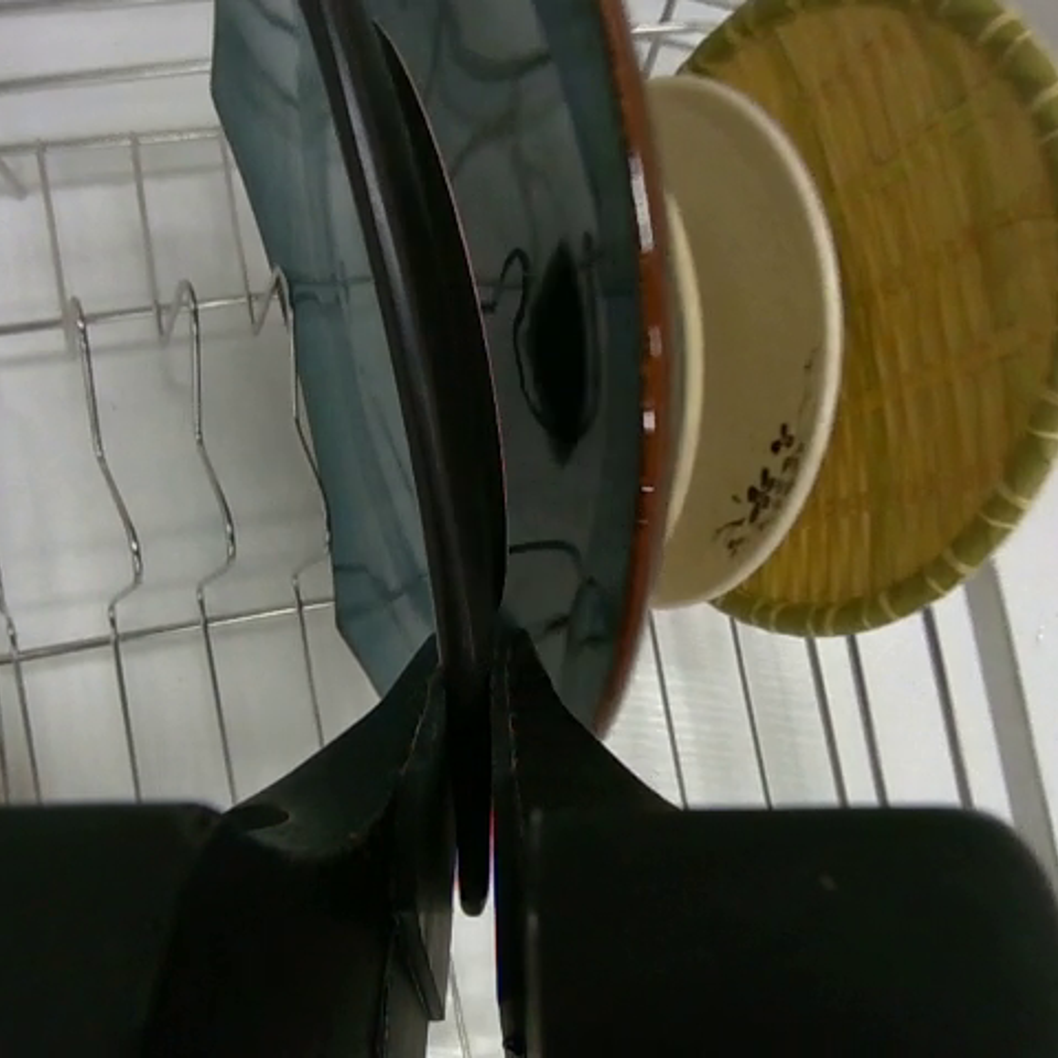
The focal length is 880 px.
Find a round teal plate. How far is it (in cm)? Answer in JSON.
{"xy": [574, 289], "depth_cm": 12.2}
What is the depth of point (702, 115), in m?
0.210
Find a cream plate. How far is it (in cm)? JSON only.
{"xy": [754, 375], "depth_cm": 20.3}
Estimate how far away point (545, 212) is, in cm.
12.4
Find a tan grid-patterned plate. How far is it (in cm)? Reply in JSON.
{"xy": [926, 289], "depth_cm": 21.0}
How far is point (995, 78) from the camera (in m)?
0.183
